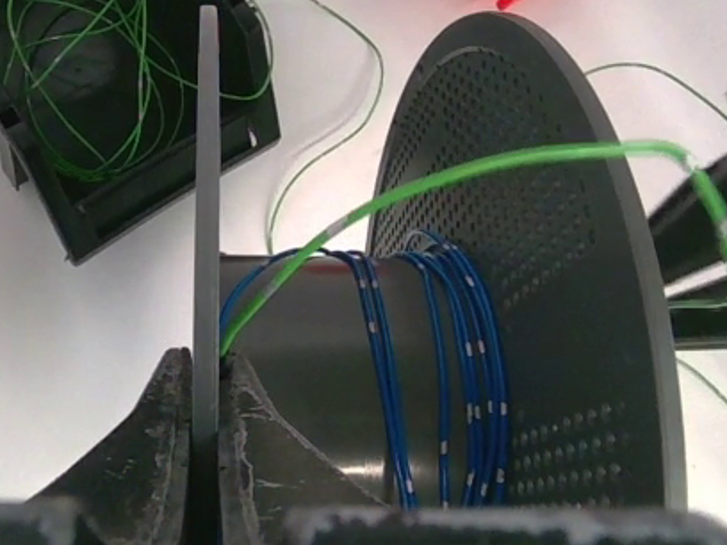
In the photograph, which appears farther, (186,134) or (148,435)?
(186,134)

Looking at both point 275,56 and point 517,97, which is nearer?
point 517,97

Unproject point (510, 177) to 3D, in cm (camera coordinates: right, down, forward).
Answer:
(3.0, -2.0, 17.0)

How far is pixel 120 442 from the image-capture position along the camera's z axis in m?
0.093

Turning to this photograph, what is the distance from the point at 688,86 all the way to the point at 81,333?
16.16 inches

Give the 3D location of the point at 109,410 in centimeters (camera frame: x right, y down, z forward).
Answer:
(-12.2, 6.6, 35.2)

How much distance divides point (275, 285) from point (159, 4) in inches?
9.73

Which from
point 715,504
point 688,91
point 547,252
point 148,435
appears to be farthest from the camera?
point 688,91

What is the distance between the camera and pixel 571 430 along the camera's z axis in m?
0.145

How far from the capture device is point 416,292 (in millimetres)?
185

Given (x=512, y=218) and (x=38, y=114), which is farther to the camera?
(x=38, y=114)

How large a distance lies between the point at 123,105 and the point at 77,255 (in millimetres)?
94

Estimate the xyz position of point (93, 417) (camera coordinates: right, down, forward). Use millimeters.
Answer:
(-129, 69, 349)

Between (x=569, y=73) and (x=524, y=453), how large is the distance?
73 mm

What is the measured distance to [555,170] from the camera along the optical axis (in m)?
0.153

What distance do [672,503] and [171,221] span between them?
0.306 metres

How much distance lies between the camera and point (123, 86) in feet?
1.252

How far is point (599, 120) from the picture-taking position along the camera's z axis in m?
0.142

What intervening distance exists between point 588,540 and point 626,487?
10.0cm

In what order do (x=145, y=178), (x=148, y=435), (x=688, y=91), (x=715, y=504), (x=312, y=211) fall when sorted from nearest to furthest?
(x=148, y=435) < (x=145, y=178) < (x=312, y=211) < (x=715, y=504) < (x=688, y=91)

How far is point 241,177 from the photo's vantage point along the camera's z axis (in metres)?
0.402

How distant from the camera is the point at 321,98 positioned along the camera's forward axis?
1.408ft

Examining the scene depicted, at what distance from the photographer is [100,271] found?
363mm
